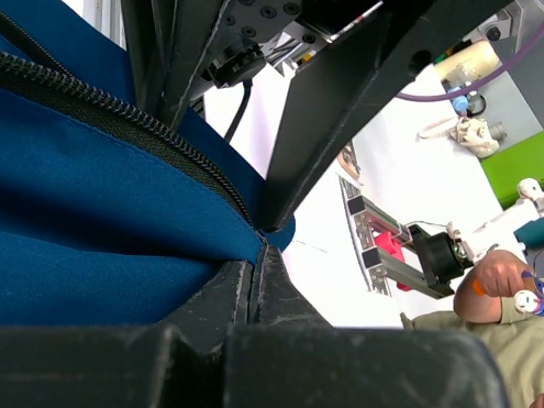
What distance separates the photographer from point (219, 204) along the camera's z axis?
0.123m

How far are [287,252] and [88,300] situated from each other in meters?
0.466

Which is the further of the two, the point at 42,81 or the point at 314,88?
the point at 314,88

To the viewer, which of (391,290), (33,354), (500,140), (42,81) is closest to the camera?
(33,354)

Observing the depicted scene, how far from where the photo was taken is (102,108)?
0.106m

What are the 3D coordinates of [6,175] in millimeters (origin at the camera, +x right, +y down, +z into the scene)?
(-62, -7, 100)

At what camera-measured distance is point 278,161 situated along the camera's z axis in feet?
0.529

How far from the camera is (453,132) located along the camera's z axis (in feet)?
7.221

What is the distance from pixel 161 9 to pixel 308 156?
64mm

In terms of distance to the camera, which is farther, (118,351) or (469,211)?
(469,211)

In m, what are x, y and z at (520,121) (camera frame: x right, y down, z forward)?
(1.325, -0.440, 2.279)

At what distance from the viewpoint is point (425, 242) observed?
102.3 centimetres

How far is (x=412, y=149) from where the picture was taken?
87.45 inches

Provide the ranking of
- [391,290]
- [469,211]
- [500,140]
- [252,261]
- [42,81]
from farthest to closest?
1. [500,140]
2. [469,211]
3. [391,290]
4. [252,261]
5. [42,81]

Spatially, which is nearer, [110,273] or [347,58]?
[110,273]

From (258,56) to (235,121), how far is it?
70 millimetres

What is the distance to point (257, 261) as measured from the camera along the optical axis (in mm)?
127

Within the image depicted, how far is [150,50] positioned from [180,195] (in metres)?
0.061

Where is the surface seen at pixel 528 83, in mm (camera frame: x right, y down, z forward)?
(458, -216, 764)

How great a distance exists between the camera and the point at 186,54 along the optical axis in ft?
0.392

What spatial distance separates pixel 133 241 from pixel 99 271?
0.047 feet

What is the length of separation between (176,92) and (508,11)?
81.6 centimetres

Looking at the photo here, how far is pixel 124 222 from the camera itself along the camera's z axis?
0.366ft
